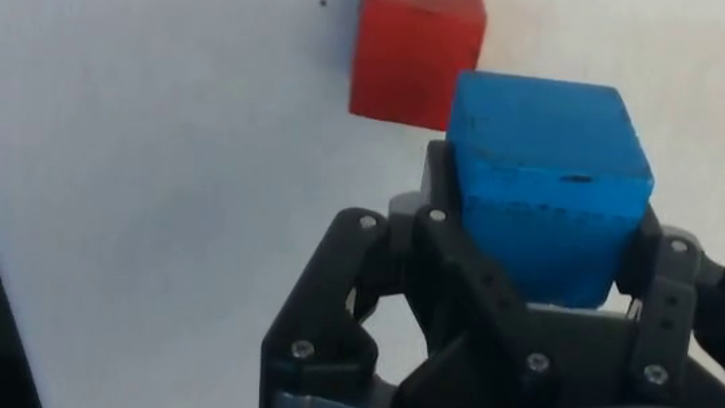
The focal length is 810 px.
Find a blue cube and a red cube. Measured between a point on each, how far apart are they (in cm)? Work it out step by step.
Blue cube: at (556, 179), depth ≈ 18.8 cm
Red cube: at (422, 24), depth ≈ 31.2 cm
Gap across the image ≈ 8.5 cm
Depth gap = 31.2 − 18.8 = 12.4 cm
Straight-line distance = √(gap across the image² + depth gap²) = √(8.5² + 12.4²) = 15.0 cm
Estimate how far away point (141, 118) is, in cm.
39.0
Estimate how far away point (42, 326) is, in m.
0.47
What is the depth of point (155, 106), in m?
0.39
